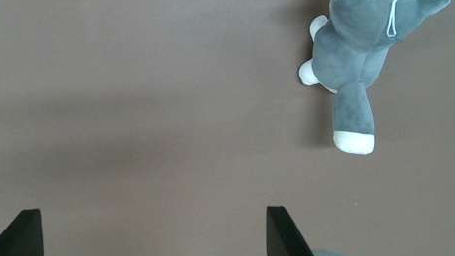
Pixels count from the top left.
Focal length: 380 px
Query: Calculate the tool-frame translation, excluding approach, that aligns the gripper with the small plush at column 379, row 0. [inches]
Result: Go 10.1 inches right and 4.5 inches up.
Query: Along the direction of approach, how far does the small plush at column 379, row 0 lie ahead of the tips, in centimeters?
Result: Estimated 30.7 centimeters.
